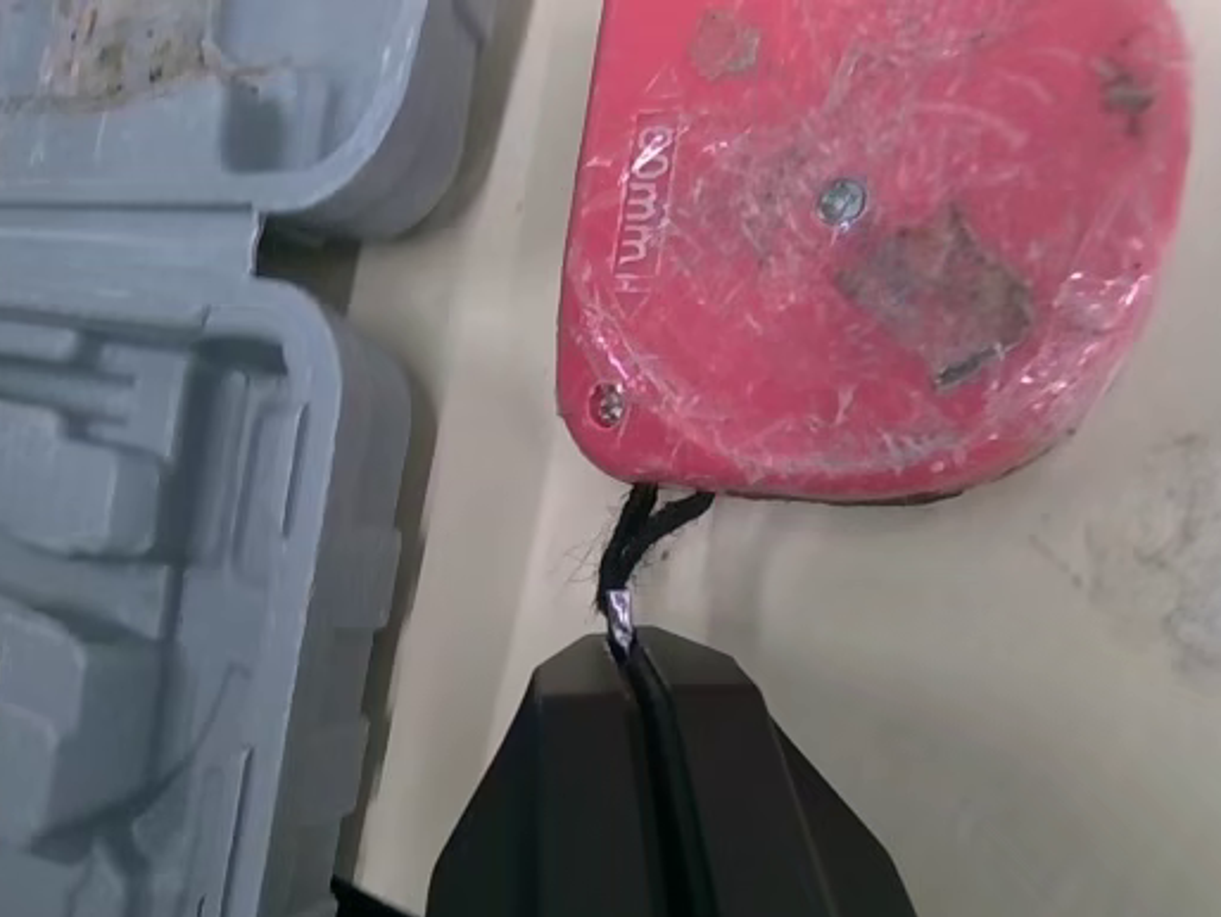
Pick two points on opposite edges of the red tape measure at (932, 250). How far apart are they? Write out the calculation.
Real size ≈ 5.4 cm
Opposite edges: (566, 250), (1165, 250)
Apparent size = 1165 - 566 = 599 px
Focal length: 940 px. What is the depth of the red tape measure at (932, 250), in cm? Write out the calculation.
Distance = focal length · real size / apparent size = 940 · 5.4 / 599 = 8.5 cm
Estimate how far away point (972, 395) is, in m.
0.082
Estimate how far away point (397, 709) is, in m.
0.126
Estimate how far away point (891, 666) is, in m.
0.098
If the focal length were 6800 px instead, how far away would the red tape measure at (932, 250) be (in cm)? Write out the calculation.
Distance = focal length · real size / apparent size = 6800 · 5.4 / 599 = 61.3 cm
